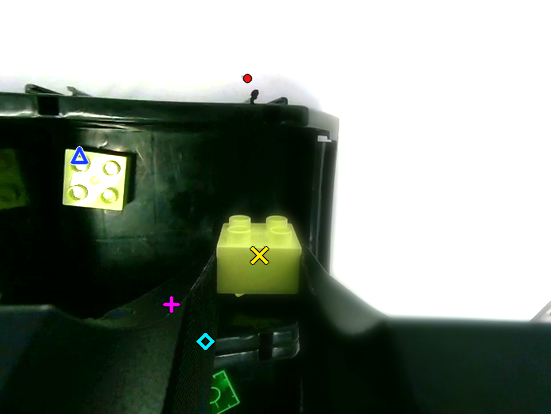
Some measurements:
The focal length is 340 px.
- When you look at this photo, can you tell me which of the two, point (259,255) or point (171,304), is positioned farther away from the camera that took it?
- That would be point (259,255).
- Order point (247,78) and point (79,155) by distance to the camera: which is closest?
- That's point (79,155).
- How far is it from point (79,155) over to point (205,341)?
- ~13.6 cm
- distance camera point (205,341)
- About 10.3 cm from the camera.
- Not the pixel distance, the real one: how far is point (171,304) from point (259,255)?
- I get 4.7 cm.
